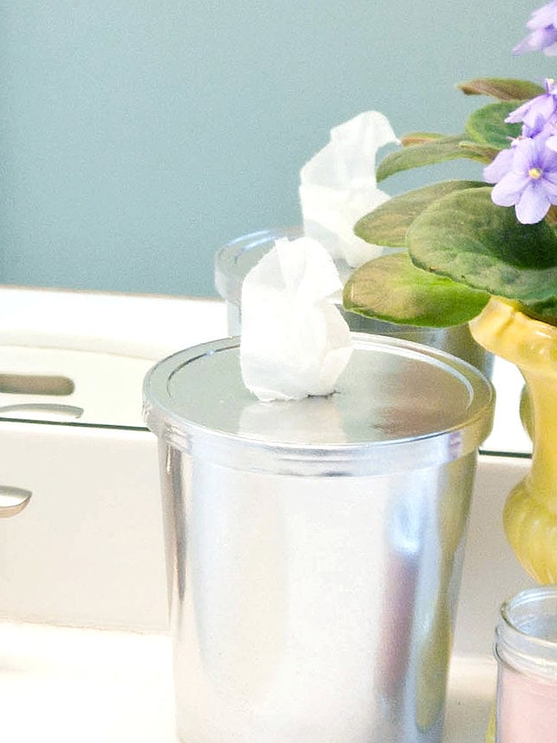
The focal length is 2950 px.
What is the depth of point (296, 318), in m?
1.223
